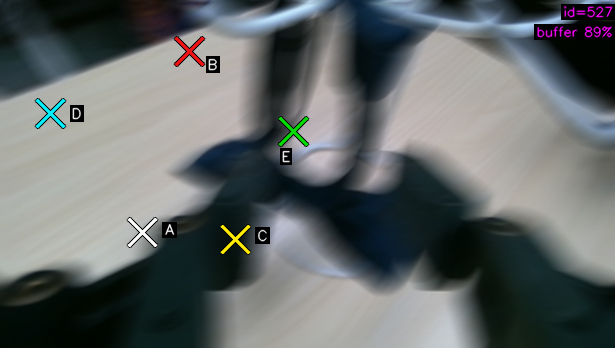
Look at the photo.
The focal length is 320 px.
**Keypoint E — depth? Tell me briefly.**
I'd say 33 cm.

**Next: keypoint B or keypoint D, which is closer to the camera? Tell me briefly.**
Should be keypoint D.

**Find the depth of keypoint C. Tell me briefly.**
Depth: 8 cm.

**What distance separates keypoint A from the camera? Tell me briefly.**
Roughly 25 cm from the viewpoint.

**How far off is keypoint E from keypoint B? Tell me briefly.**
They're about 18 cm apart.

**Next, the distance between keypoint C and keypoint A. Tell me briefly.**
I'd say 21 cm.

